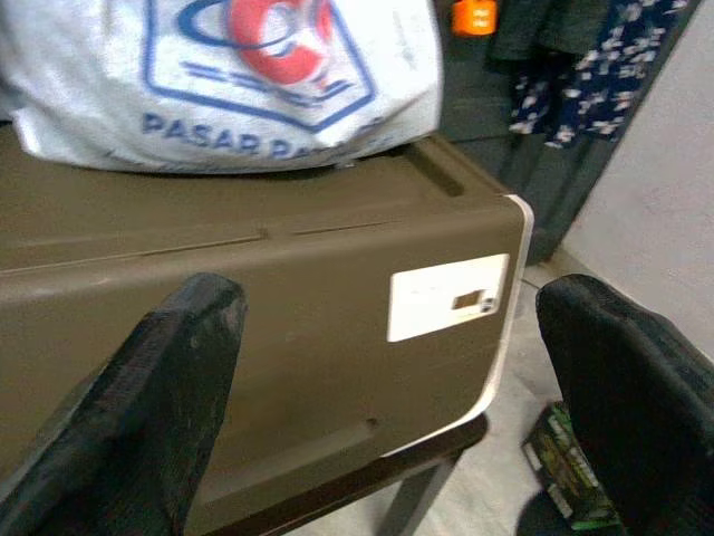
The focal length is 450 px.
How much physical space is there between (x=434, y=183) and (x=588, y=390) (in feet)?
0.966

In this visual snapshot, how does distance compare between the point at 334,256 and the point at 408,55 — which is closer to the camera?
the point at 334,256

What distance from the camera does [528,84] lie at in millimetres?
872

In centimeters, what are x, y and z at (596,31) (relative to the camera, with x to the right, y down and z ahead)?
(39.5, -38.5, 74.1)

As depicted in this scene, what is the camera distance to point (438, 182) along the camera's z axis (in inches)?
14.22

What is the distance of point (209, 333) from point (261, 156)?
9.35 inches

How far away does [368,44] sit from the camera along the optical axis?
12.13 inches

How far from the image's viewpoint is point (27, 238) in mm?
233

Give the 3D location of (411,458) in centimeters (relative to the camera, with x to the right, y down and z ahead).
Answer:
(5.2, 18.3, 42.9)

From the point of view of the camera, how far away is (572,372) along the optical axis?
0.292ft

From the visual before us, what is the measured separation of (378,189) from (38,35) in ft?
0.732

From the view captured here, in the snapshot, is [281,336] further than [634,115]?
No

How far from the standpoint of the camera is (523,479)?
90.8cm

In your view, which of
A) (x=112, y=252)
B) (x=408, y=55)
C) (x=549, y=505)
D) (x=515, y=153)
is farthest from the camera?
(x=515, y=153)

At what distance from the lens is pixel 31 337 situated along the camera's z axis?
205 millimetres

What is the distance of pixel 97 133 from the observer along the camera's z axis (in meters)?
0.271

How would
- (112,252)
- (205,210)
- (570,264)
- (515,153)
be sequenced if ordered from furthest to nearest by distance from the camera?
1. (570,264)
2. (515,153)
3. (205,210)
4. (112,252)

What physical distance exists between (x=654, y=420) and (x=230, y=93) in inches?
10.75

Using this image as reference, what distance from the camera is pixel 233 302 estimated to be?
0.093 meters

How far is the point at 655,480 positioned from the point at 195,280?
85mm

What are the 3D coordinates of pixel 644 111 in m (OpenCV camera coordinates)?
(0.744, -0.400, 1.163)

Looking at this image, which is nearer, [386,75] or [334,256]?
[334,256]

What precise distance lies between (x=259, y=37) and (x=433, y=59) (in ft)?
0.515
